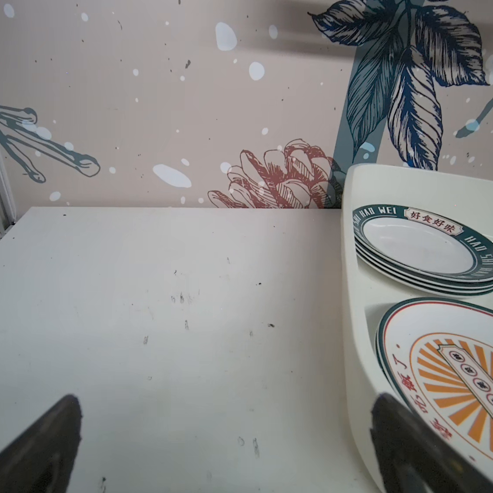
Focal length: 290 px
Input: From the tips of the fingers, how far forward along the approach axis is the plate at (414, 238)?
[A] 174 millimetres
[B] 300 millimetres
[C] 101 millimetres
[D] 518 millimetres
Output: [B]
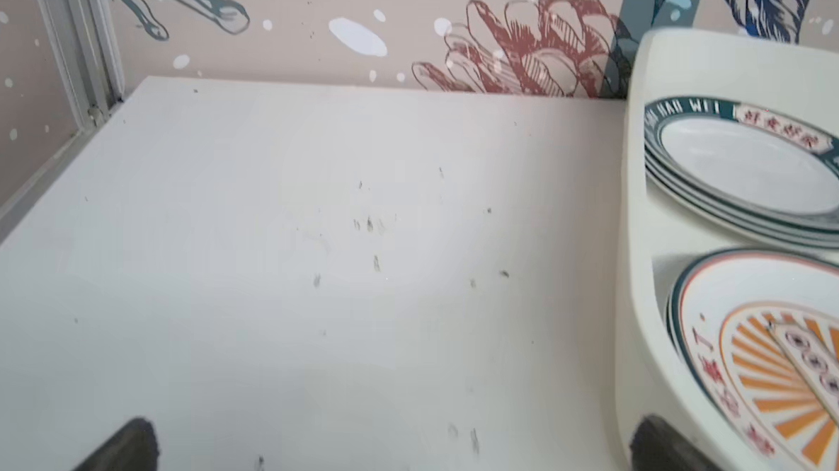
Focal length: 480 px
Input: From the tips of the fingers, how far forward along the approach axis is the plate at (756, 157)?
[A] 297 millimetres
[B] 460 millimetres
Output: [A]
